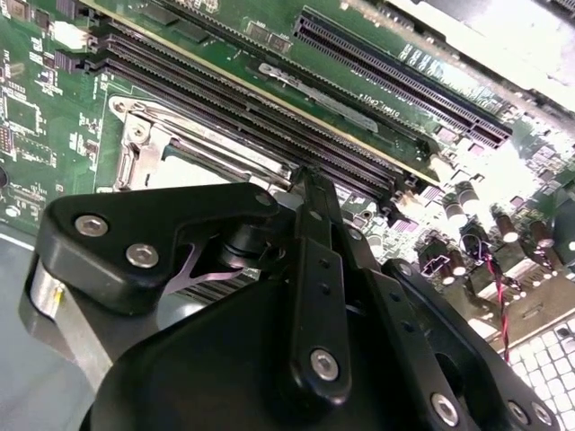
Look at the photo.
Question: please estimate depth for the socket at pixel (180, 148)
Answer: ~0.16 meters

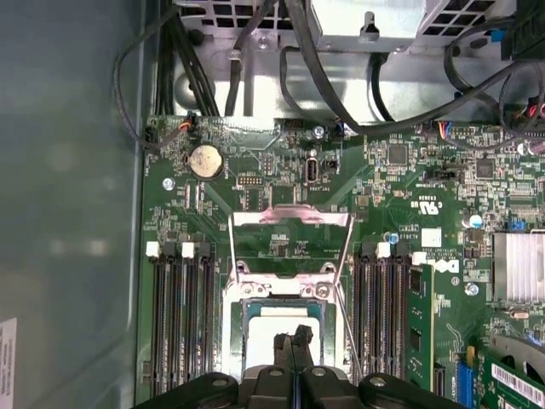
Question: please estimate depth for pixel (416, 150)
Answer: ~0.22 meters

